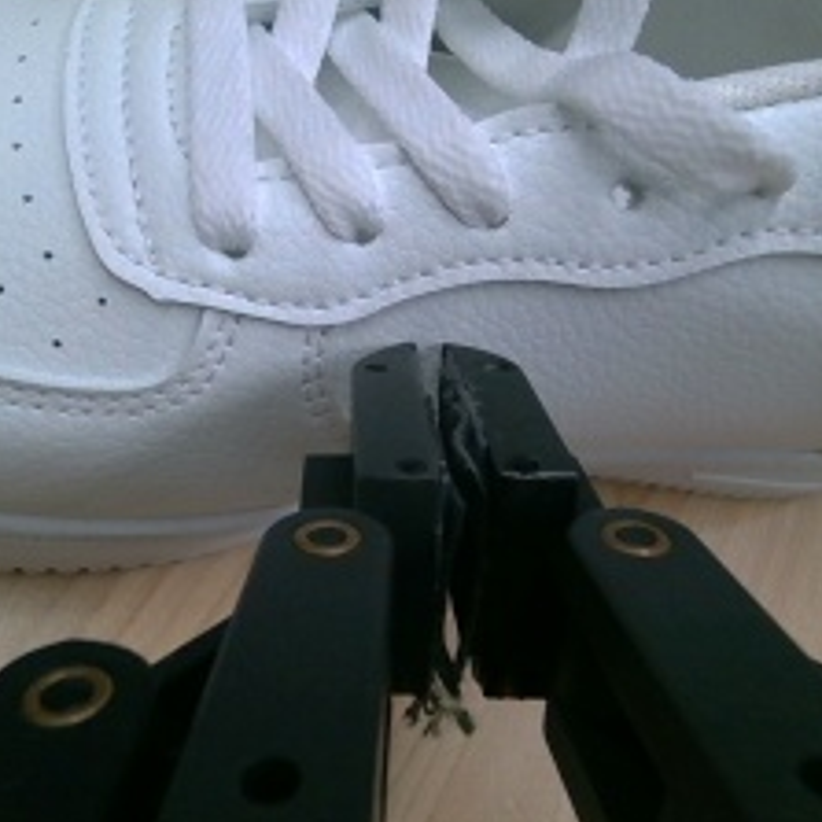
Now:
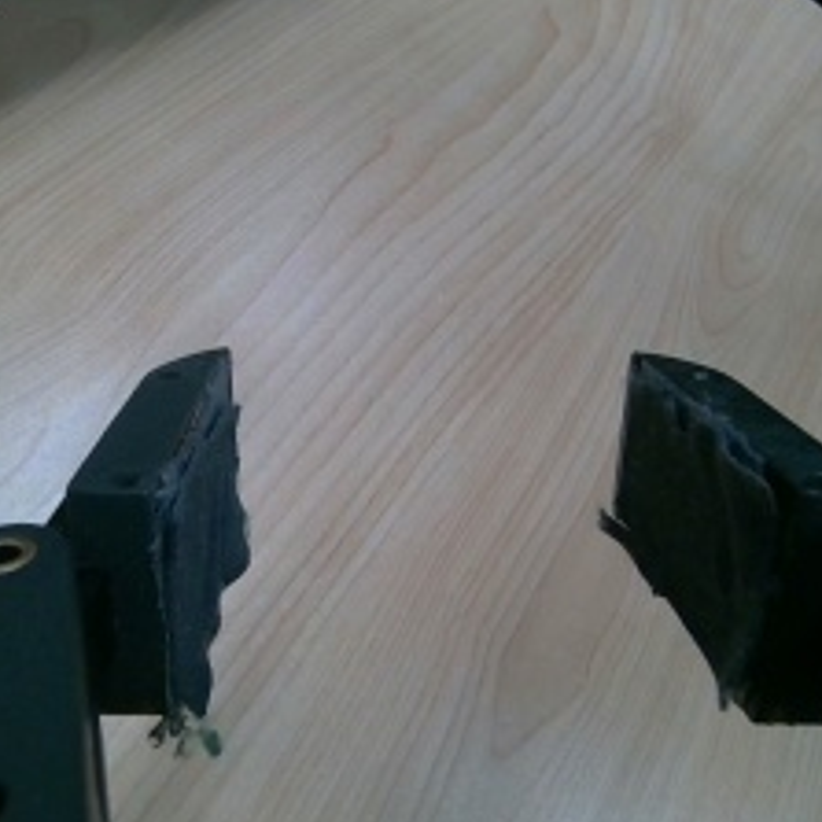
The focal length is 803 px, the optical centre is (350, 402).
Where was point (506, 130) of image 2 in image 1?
hidden
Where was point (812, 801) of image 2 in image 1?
out of view
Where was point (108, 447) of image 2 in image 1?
on the gripper
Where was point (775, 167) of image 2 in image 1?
hidden
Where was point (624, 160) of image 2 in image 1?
hidden
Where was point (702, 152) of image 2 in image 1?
hidden
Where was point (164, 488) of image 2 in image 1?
on the gripper
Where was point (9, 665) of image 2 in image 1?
on the gripper
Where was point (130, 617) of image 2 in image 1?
on the gripper
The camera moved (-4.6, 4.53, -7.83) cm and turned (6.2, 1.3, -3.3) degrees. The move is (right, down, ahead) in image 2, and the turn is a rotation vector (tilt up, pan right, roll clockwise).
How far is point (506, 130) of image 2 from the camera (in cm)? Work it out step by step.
Same point in image 1: hidden, so can't triangulate
Depth by eye ≈ 30.0 cm
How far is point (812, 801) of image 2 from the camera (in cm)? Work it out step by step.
Same point in image 1: out of view, so can't triangulate
Depth by eye ≈ 21.1 cm
